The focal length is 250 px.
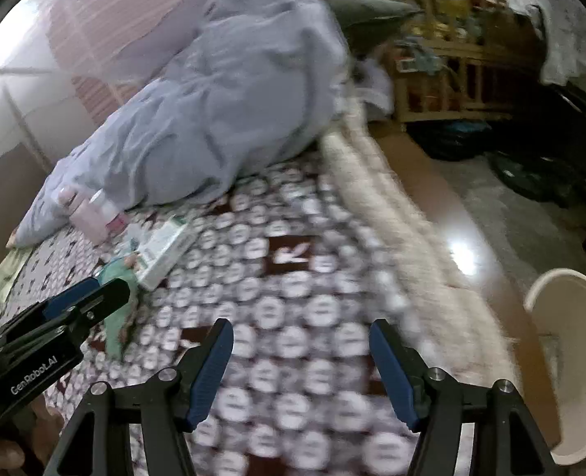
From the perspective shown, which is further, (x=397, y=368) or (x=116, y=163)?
(x=116, y=163)

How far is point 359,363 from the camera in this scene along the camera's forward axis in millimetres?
150

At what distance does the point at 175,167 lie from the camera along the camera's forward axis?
13.29 inches

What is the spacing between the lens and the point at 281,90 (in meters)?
0.261

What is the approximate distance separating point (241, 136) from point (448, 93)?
0.914 m

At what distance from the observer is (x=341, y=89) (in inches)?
10.78

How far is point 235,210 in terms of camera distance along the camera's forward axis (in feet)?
1.074

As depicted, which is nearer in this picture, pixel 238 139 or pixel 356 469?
pixel 356 469

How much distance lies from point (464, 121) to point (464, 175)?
24.0 centimetres

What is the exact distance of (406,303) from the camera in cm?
14.2

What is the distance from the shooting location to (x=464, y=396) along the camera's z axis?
0.185 ft

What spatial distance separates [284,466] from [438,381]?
126mm

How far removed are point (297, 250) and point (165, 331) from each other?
0.173 meters

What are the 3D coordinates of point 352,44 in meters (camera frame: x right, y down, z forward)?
(0.091, -0.310, 0.308)

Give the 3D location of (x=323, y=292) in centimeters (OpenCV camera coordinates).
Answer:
(2.6, 4.5, 20.6)

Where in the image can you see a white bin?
[579,362]

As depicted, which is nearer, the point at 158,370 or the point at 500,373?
the point at 500,373

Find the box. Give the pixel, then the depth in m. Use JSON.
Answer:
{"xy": [163, 251], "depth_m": 0.297}

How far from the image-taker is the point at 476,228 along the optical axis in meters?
0.200
